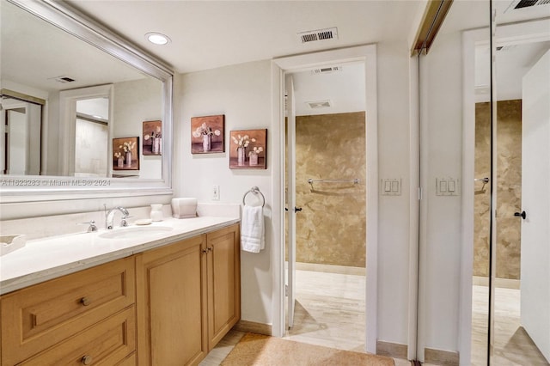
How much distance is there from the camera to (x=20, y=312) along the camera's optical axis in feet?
2.50

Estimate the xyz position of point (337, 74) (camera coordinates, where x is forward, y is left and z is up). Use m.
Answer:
(2.33, -0.54, 0.94)

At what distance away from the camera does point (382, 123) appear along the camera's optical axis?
1.82m

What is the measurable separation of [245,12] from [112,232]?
1.43 m

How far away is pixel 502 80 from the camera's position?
0.82 metres

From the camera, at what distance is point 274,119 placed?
2018mm

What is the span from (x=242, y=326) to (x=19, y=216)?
1597mm

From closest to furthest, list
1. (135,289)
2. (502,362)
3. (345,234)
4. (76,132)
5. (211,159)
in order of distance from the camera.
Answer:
(502,362) → (135,289) → (76,132) → (211,159) → (345,234)

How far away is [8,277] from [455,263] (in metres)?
1.92

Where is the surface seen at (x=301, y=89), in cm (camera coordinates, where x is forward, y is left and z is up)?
(273, -27, 95)

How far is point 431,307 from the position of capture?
67.6 inches

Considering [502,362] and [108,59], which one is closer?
[502,362]

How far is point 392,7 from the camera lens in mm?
1460

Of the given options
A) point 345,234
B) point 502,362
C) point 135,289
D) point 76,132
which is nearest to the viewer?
point 502,362

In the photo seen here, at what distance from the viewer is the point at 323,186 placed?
3.55 meters

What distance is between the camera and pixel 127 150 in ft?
6.11

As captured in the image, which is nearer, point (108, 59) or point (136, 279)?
point (136, 279)

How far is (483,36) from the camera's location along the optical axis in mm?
992

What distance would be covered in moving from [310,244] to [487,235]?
2.72 meters

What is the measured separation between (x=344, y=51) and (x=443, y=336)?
1.98 meters

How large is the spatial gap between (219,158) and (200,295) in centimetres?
105

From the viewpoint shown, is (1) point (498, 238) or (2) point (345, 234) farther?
(2) point (345, 234)

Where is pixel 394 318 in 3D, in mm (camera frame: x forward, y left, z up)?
(1806, -807, -911)
